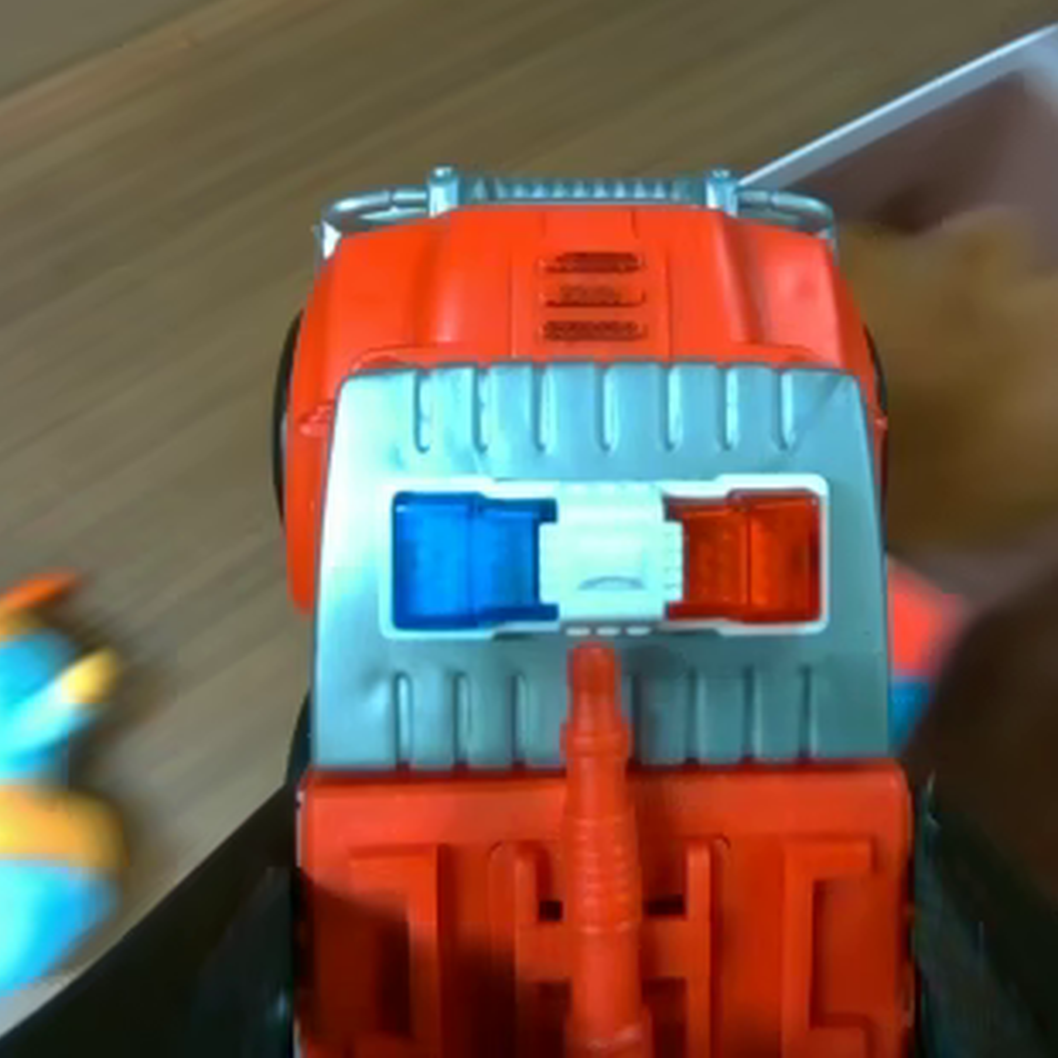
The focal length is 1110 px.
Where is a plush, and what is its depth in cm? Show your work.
Pixel: (1005, 336)
Endpoints: (985, 212), (1037, 525)
Span in the image = sqrt((1037 - 985)^2 + (525 - 212)^2) = 317 px
Actual span ≈ 8.9 cm
Distance from the camera = focal length * actual span / span in the image = 1110 * 8.9 / 317 = 31.2 cm
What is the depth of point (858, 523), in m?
0.082
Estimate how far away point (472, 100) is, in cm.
42.1
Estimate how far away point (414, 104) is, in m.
0.420
